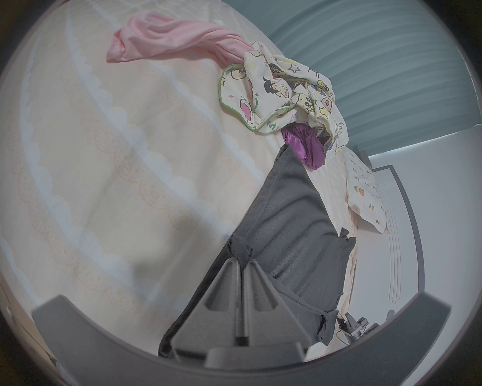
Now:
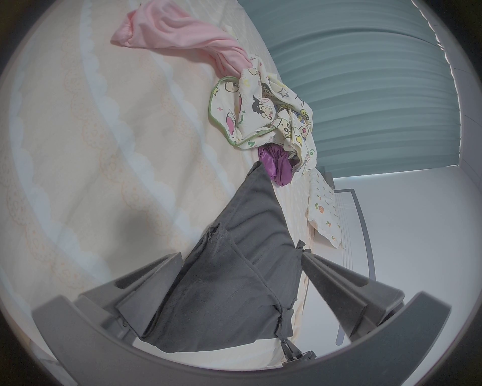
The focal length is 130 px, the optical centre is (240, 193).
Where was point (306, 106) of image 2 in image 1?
[322, 77]
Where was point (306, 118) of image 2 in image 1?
[326, 89]
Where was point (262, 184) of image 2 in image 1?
[293, 168]
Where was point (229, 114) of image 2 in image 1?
[242, 101]
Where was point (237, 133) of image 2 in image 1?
[255, 119]
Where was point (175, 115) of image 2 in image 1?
[185, 110]
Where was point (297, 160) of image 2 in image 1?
[327, 137]
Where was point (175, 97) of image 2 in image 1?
[182, 94]
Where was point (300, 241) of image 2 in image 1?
[343, 229]
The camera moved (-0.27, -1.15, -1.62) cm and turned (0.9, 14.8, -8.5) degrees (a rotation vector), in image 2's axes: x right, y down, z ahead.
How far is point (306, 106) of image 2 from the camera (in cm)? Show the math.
Same point in image 1: (322, 77)
Lens distortion: too large to triangulate
Estimated depth ~ 23.2 cm
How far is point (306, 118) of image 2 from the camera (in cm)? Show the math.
Same point in image 1: (326, 89)
Lens distortion: too large to triangulate
Estimated depth ~ 23.6 cm
